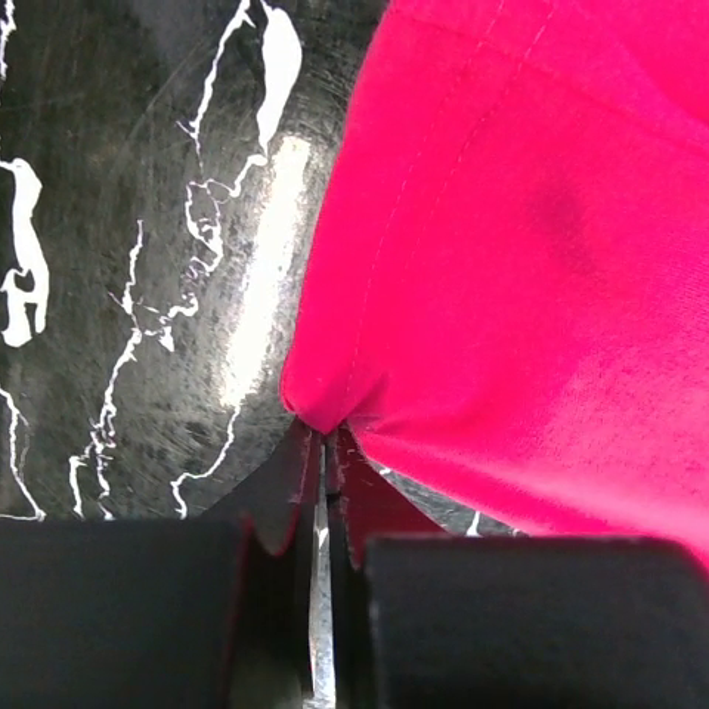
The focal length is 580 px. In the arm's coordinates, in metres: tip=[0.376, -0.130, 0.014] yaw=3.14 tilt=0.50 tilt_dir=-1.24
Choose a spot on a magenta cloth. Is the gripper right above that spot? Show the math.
Magenta cloth: pixel (553, 313)
Spot straight below the gripper: (325, 434)
Error right in the image ≈ 0.051 m
Error up in the image ≈ 0.037 m
Image right, in the arm's axes = (cos(yaw), sin(yaw)) = (cos(3.14), sin(3.14)) = (-1.000, 0.002)
Image up, in the arm's axes = (-sin(yaw), cos(yaw)) = (-0.002, -1.000)
Move = error right × image right + error up × image up = 0.051 × (-1.000, 0.002) + 0.037 × (-0.002, -1.000) = (-0.051, -0.037) m
New position = tip + move = (0.376, -0.130) + (-0.051, -0.037) = (0.325, -0.167) m
Distance to move = √((-0.051)² + (-0.037)²) = 0.063 m
Lined up (within 0.02 m)? 0.063 ≥ 0.02, so no
